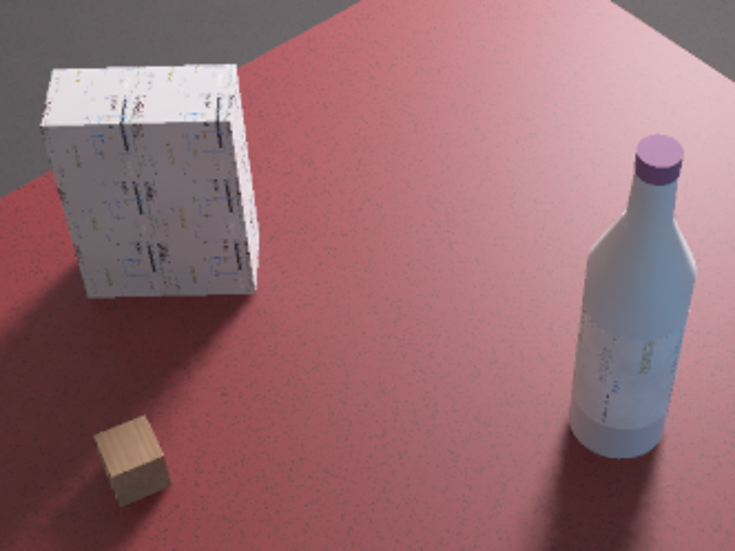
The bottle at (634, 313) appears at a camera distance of 39.2 inches.
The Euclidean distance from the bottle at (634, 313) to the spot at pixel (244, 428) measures 13.5 inches.
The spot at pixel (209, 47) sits 103.0 inches from the camera.
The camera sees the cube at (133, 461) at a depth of 43.2 inches.
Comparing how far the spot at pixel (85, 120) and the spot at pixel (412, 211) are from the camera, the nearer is the spot at pixel (85, 120).
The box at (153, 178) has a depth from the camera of 45.0 inches.
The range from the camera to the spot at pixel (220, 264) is 48.2 inches.
